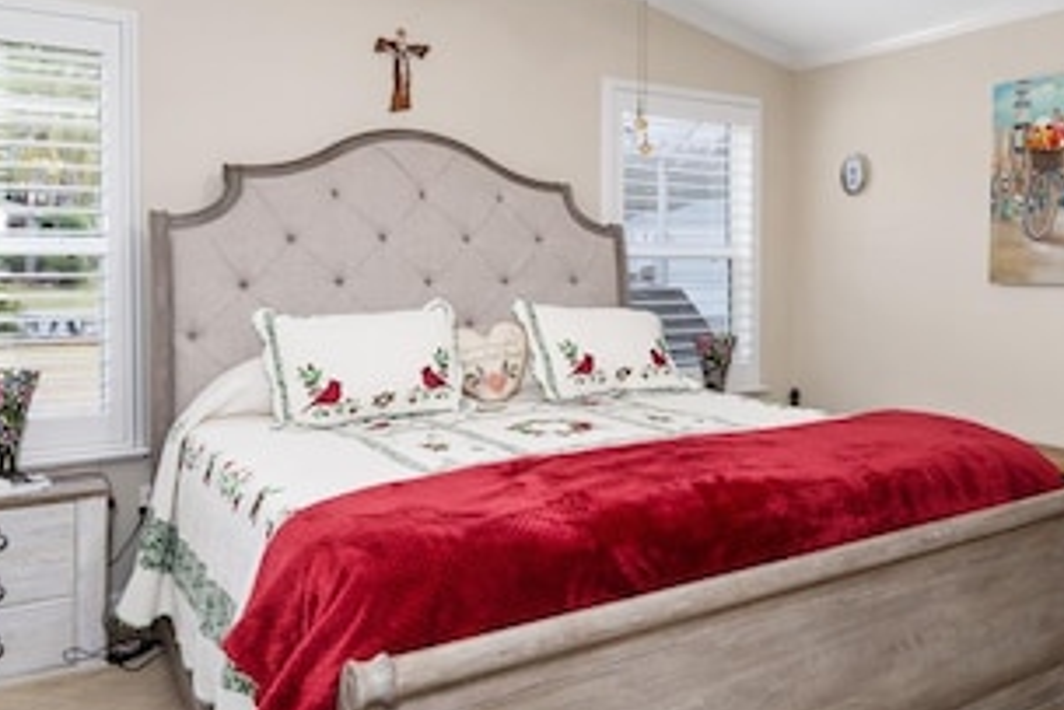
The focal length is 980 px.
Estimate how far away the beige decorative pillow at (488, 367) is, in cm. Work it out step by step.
Opposite edges: (494, 322), (494, 404)
Physical size ≈ 29.8 cm
Apparent size = 404 - 322 = 82 px
Depth = focal length · physical size / apparent size = 980 · 29.8 / 82 = 356.1 cm
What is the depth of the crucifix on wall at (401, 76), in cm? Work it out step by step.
Opposite edges: (401, 29), (401, 114)
Physical size ≈ 33.7 cm
Apparent size = 114 - 29 = 85 px
Depth = focal length · physical size / apparent size = 980 · 33.7 / 85 = 388.5 cm
